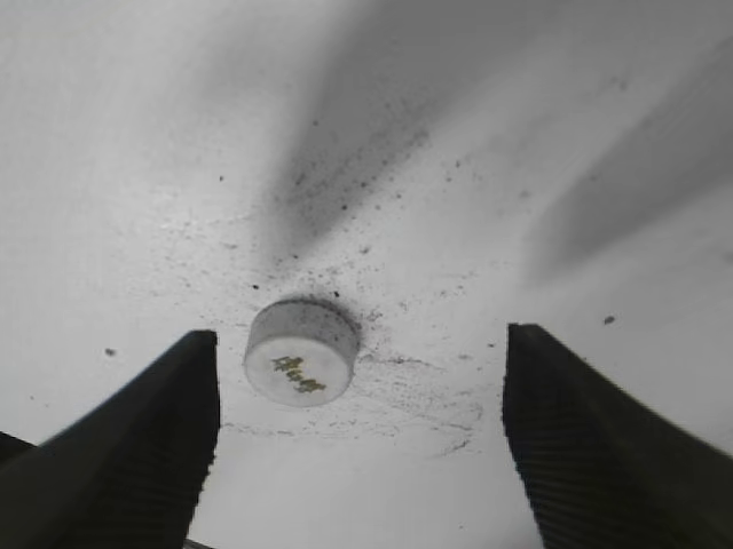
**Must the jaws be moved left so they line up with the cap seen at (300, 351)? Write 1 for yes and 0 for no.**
1

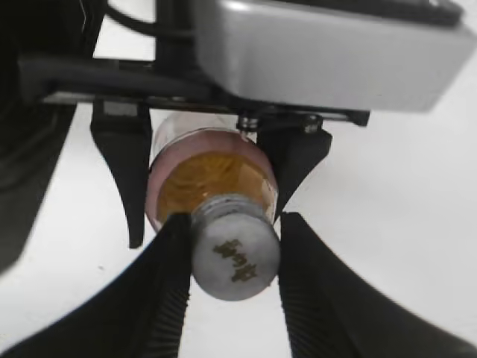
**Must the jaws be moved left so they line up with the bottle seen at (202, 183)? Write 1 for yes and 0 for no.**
1

